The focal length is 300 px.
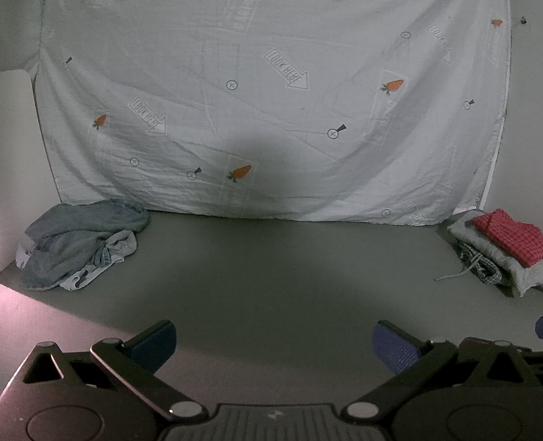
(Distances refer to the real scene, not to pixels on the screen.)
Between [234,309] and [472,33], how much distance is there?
1079 mm

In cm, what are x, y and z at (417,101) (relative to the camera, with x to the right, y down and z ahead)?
(42.0, -35.7, 75.2)

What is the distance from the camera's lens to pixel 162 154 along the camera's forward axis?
0.821 m

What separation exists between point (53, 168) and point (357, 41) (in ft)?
3.435

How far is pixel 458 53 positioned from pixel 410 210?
1.834 feet

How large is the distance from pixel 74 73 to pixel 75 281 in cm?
67.0

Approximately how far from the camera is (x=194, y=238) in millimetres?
812

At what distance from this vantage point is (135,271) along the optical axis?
2.131ft

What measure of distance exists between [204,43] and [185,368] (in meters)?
0.781

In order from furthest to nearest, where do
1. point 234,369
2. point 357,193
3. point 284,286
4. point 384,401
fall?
point 357,193
point 284,286
point 234,369
point 384,401

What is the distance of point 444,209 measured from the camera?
933 mm

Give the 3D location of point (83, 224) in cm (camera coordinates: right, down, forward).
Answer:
(-47.6, -0.1, 65.1)

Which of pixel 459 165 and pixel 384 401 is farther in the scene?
pixel 459 165

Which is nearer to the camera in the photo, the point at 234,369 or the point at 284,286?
the point at 234,369

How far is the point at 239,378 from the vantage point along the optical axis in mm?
409

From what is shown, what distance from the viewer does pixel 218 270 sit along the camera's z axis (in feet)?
2.223

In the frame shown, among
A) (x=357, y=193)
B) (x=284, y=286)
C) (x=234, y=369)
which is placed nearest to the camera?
(x=234, y=369)

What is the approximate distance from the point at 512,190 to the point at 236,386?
1.099m

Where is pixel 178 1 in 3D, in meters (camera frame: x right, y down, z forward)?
(-0.263, -0.634, 0.655)

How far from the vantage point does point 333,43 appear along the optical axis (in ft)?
2.288

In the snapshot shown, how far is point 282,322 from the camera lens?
1.737ft

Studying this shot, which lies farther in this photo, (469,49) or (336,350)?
(469,49)

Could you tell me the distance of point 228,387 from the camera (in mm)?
391
